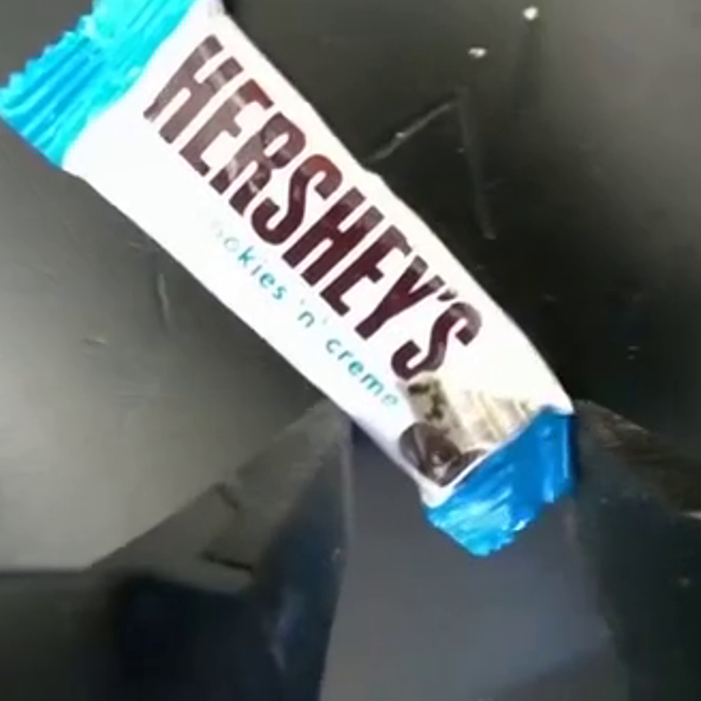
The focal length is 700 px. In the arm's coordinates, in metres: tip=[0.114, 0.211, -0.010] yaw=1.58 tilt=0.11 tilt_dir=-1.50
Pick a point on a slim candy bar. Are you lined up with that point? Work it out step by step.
Slim candy bar: at (298, 238)
Going straight down, the gripper lands at: (465, 428)
Offset right in the image ≈ -0.022 m
Offset up in the image ≈ 0.034 m
Image right, in the arm's axes = (cos(yaw), sin(yaw)) = (cos(1.58), sin(1.58)) = (-0.009, 1.000)
Image up, in the arm's axes = (-sin(yaw), cos(yaw)) = (-1.000, -0.009)
Move = offset right · image right + offset up · image up = -0.022 · (-0.009, 1.000) + 0.034 · (-1.000, -0.009) = (-0.034, -0.022) m
New position = tip + move = (0.114, 0.211) + (-0.034, -0.022) = (0.080, 0.189) m
Length of the move = √((-0.034)² + (-0.022)²) = 0.040 m
Lined up (within 0.02 m)? 0.040 ≥ 0.02, so no
